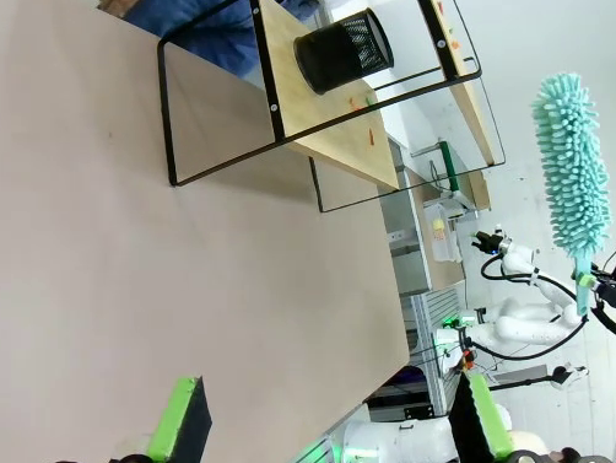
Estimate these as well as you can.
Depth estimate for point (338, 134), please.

22.5 inches

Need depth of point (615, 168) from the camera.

123.0 inches

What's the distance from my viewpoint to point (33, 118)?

14.0 inches

